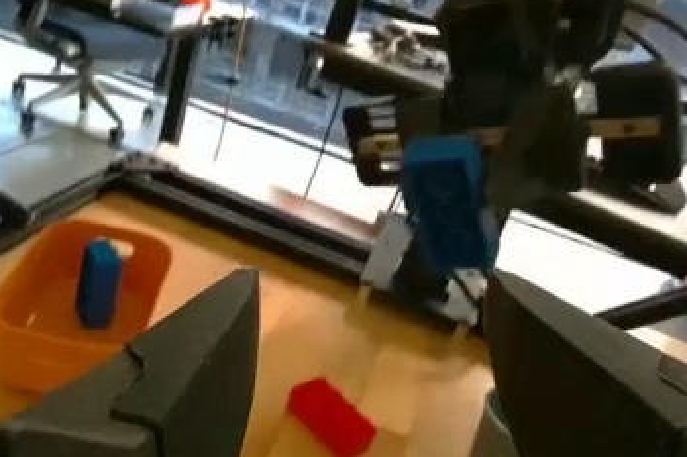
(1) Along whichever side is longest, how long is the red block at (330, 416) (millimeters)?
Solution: 68
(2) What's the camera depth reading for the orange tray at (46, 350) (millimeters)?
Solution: 412
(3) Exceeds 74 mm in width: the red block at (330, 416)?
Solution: nope
